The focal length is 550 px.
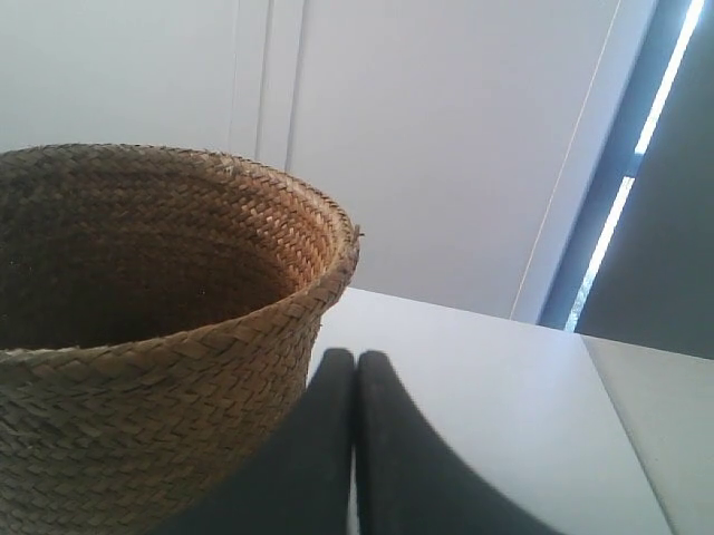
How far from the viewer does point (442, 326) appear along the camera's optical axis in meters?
0.71

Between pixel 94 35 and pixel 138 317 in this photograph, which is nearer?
pixel 138 317

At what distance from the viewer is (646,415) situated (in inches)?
24.25

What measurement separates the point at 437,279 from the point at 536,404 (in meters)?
0.43

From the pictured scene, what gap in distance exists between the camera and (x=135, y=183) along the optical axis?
420mm

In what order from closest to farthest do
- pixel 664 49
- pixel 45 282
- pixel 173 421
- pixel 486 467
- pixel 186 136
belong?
pixel 173 421 < pixel 45 282 < pixel 486 467 < pixel 664 49 < pixel 186 136

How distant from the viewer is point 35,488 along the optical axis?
0.795 feet

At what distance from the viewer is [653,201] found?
0.86m

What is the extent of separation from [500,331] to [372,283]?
0.35m

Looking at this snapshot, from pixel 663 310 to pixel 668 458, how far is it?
426mm

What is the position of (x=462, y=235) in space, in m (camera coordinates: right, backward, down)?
(0.189, -0.969, -0.021)

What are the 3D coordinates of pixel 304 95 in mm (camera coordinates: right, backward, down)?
(-85, -907, -251)

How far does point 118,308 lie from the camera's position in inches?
17.65

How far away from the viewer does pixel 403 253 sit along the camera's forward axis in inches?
39.43

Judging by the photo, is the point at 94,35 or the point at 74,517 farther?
the point at 94,35

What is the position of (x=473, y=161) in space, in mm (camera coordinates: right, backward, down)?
(195, -911, -143)

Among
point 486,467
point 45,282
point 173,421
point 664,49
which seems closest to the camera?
point 173,421

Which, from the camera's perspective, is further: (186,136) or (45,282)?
(186,136)

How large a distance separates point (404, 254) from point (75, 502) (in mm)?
790

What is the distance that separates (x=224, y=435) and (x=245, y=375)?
0.114 feet

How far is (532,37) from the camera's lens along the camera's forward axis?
2.709 ft

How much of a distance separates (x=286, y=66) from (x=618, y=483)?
73.0cm

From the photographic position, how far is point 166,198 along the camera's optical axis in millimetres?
429
